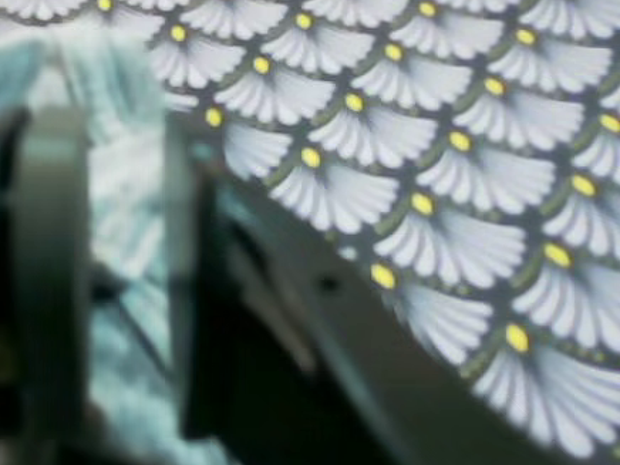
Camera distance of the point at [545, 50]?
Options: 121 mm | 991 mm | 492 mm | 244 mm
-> 244 mm
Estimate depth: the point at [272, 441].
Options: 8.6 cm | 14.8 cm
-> 8.6 cm
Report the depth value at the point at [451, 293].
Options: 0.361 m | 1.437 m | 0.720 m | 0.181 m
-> 0.181 m
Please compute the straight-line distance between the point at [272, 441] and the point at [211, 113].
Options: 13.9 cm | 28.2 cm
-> 13.9 cm
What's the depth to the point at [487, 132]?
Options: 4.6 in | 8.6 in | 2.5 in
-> 8.6 in
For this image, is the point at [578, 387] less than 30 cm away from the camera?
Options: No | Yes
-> Yes
